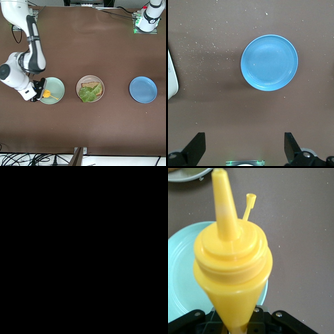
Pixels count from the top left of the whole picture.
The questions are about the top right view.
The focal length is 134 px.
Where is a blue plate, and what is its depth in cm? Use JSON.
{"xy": [269, 62], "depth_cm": 47.9}
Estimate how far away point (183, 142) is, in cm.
59.4
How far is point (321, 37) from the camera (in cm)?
46.6
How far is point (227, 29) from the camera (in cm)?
43.3
